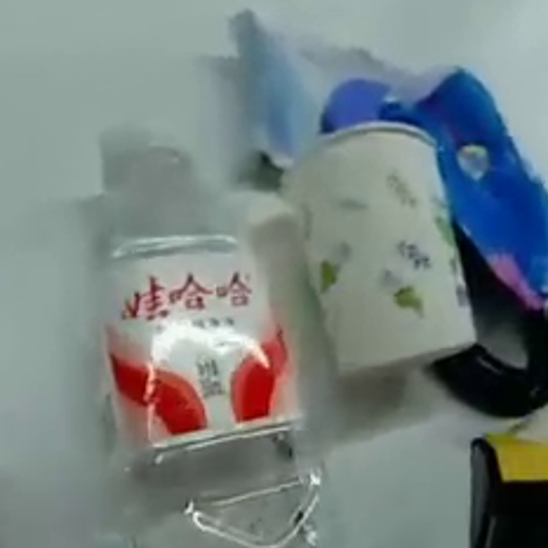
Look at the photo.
1. Which direction, right or left, gets the paper cup over to the red-and-white label?
Left
2. Would a 4 inches gap between the fingers be too small for the red-and-white label?
No
3. Which way, up or down in the image, would the paper cup have to slide to end up at the red-and-white label?
Down
